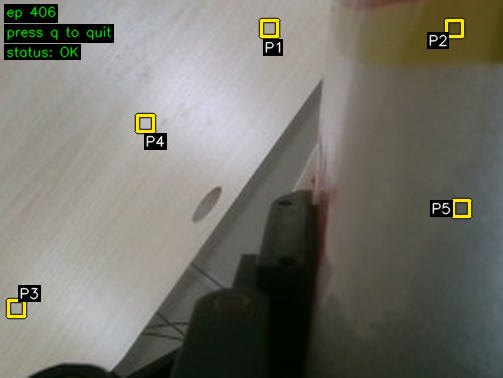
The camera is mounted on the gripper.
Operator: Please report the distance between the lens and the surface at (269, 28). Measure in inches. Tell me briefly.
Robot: Depth: 16.5 in.
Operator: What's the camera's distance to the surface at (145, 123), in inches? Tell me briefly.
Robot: It's 13.7 in away.
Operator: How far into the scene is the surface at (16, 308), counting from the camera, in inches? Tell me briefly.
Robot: Somewhere near 14.1 in.
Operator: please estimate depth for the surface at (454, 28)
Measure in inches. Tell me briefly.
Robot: Estimated at 1.9 in.
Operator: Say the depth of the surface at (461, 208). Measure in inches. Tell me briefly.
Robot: Maybe 2.1 in.
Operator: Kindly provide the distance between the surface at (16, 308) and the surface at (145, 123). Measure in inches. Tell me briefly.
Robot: Somewhere around 6.5 in.
